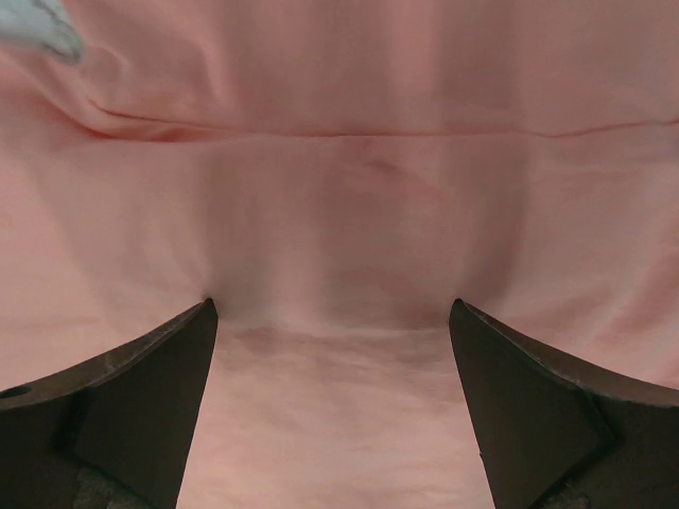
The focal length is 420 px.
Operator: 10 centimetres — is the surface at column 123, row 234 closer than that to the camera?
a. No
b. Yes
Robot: a
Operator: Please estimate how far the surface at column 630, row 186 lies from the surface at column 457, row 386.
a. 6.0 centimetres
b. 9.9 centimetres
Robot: b
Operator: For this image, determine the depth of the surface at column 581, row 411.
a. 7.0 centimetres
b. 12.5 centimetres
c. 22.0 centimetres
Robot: a
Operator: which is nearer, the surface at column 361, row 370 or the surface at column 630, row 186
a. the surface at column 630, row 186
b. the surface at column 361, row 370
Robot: a
